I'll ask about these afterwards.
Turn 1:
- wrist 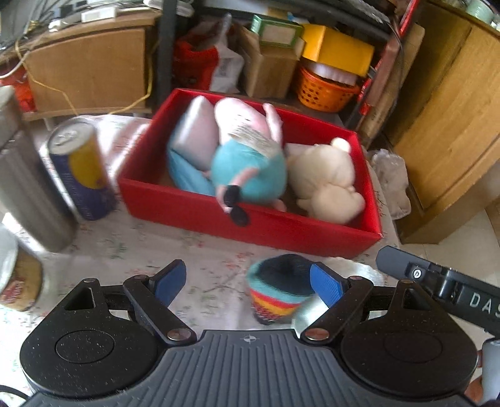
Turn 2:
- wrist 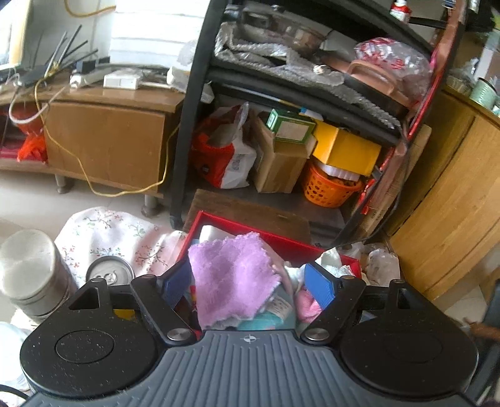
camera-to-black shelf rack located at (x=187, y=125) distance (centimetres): 49.8
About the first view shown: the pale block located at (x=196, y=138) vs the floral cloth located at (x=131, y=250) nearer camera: floral cloth
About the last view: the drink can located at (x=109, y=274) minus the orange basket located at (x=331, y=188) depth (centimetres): -53.5
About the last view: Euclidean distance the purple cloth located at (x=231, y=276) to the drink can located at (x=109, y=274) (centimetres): 13.9
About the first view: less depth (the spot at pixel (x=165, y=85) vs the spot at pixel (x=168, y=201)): spot at pixel (x=168, y=201)
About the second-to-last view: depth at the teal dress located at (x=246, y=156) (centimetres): 19.8
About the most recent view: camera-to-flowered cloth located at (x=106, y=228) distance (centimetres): 33.9
